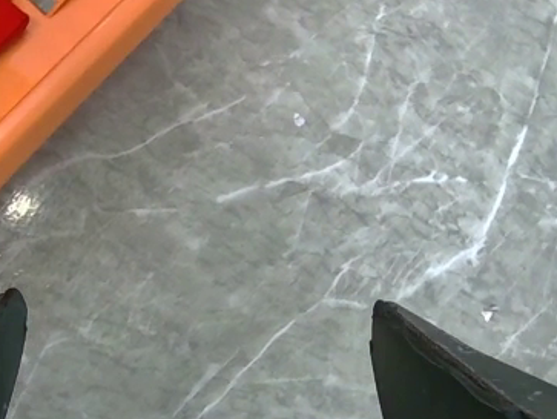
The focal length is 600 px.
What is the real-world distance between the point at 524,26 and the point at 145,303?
1.027ft

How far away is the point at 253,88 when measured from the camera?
0.325m

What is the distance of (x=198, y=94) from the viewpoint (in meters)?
0.310

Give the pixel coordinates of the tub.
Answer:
(83, 37)

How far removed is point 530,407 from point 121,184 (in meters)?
0.236

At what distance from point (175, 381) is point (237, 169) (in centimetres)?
11.3

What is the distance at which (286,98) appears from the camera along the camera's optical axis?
0.334m

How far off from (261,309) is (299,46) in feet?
0.479

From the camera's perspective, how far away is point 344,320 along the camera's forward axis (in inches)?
13.48

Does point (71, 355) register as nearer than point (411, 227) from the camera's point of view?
Yes

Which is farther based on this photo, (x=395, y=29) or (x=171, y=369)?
(x=395, y=29)

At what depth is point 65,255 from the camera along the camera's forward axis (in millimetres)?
273

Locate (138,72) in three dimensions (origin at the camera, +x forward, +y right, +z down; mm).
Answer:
(296, -69, -68)

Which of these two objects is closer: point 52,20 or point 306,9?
point 52,20

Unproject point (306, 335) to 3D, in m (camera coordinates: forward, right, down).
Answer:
(0.331, 0.015, 0.069)

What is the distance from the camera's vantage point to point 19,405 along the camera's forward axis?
25.9 centimetres

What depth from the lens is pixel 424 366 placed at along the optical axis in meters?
0.112

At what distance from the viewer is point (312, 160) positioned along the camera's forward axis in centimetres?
33.9
